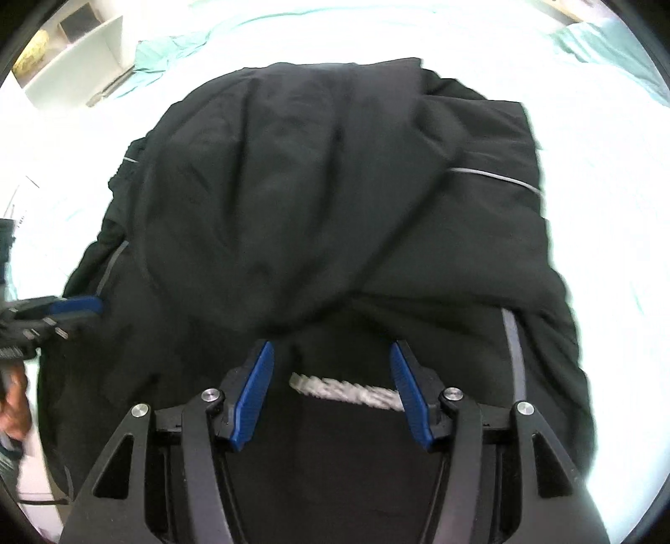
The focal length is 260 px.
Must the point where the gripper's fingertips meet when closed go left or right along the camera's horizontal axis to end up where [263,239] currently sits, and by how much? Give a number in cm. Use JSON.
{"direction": "left", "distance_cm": 3.7}

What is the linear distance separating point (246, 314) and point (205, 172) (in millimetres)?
91

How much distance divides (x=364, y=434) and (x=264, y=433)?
0.160 feet

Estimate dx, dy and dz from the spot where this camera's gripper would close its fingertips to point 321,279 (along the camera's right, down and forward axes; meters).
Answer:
(-0.006, -0.037, 0.007)

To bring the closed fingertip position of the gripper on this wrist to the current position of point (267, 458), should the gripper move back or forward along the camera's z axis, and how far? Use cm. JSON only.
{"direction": "back", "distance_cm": 2.5}

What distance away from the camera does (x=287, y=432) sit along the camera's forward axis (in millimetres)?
110

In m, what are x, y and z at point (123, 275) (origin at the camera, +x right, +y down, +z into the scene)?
(-0.180, -0.005, 0.174)

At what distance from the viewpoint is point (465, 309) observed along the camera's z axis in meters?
0.12

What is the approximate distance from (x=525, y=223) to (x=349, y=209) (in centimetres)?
11.9

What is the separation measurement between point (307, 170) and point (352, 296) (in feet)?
0.24

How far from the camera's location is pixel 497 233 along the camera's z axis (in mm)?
133

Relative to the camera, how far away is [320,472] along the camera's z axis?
99mm

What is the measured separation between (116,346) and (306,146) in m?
0.20

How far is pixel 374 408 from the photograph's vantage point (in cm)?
11.1

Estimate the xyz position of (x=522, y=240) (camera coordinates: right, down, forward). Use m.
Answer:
(0.121, -0.025, 0.131)

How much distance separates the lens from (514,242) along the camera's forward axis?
130 mm

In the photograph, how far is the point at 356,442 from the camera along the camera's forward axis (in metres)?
0.10

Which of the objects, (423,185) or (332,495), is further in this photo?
(423,185)

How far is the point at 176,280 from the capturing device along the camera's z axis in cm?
14.3

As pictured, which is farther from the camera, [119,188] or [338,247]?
[119,188]

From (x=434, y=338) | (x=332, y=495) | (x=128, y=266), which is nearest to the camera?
(x=332, y=495)

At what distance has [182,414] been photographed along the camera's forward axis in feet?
0.21

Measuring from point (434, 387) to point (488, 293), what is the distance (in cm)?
7.4

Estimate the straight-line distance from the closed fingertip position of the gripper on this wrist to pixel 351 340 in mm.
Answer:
11

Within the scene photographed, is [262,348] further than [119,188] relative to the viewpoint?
No

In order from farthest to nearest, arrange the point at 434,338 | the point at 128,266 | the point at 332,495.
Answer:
the point at 128,266 → the point at 434,338 → the point at 332,495

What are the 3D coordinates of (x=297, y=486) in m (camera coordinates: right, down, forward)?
(-0.016, 0.098, 0.096)
